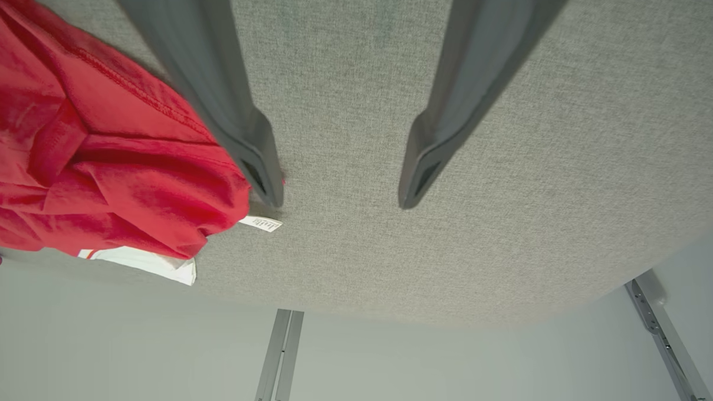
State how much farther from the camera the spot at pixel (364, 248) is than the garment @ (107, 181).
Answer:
9.4 cm
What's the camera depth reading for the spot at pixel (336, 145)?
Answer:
20.3 cm
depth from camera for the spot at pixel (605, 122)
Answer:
18.2 cm
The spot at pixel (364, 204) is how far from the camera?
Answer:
24.0 cm
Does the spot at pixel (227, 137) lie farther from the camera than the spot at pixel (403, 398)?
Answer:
nope
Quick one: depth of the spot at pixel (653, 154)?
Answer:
19.4 cm
